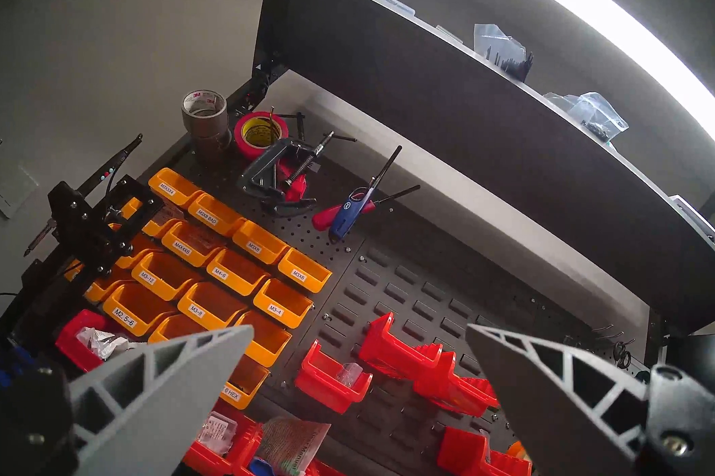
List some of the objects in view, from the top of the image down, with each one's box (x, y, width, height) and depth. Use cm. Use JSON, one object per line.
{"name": "clear plastic bag", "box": [474, 24, 59, 58], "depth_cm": 60.5}
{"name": "clear plastic bag", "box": [544, 92, 84, 51], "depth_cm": 60.1}
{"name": "red tape roll", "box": [234, 112, 55, 49], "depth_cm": 71.2}
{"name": "blue screwdriver", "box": [329, 145, 73, 98], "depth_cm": 64.1}
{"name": "orange plastic bin", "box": [131, 252, 69, 49], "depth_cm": 58.0}
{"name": "orange plastic bin", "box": [178, 282, 68, 48], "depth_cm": 57.5}
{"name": "orange plastic bin", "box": [103, 283, 73, 53], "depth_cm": 53.9}
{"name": "red plastic bin", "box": [55, 309, 69, 63], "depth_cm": 39.8}
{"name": "red plastic bin", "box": [359, 312, 83, 68], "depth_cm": 52.4}
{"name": "red plastic bin", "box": [295, 340, 77, 74], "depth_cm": 46.7}
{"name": "red plastic bin", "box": [413, 352, 87, 65], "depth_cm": 51.7}

